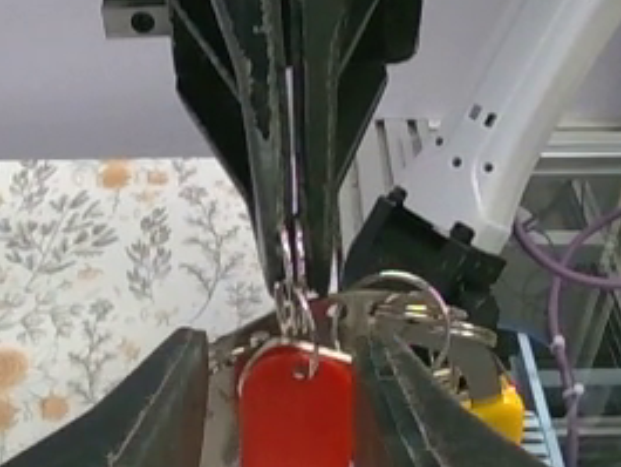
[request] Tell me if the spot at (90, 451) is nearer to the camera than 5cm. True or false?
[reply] false
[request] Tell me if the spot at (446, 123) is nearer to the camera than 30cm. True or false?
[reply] false
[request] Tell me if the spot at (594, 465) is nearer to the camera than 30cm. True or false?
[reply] false
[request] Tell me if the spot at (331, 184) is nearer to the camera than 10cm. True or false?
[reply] false
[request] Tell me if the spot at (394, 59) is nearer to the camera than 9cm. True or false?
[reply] false
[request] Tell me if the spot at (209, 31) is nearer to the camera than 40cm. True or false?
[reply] true
